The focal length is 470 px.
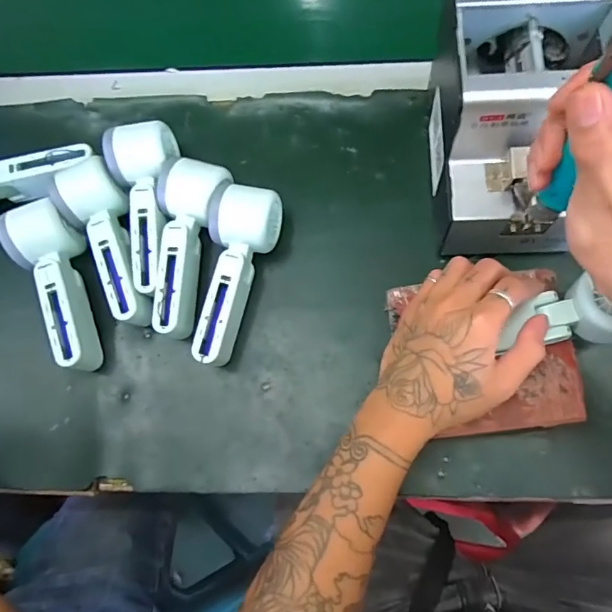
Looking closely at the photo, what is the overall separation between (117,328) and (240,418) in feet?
0.500

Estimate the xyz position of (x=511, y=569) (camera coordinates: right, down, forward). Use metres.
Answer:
(0.241, 0.310, 0.517)

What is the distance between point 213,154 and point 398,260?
0.226m

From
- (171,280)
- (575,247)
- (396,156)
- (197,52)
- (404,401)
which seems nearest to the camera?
(575,247)

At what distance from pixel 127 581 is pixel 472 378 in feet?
1.693

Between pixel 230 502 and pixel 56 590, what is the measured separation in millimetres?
465

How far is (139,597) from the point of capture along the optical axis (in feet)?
1.922

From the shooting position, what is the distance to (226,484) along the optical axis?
0.412m

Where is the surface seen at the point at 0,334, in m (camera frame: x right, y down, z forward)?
(-0.330, 0.033, 0.540)

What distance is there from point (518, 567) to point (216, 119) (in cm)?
61.3

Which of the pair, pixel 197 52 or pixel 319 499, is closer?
pixel 319 499

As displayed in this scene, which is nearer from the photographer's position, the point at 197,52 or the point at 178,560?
the point at 178,560

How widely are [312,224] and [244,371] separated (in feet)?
0.529

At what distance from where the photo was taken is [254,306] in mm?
461

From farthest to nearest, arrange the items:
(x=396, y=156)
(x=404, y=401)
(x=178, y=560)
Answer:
1. (x=178, y=560)
2. (x=396, y=156)
3. (x=404, y=401)

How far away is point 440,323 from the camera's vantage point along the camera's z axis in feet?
1.069

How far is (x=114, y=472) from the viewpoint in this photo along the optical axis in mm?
429

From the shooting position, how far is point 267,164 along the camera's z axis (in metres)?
0.502

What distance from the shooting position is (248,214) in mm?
432

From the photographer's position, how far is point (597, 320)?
337mm

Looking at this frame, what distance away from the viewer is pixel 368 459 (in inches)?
12.91

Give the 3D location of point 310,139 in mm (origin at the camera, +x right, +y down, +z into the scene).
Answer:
(6, -175, 503)
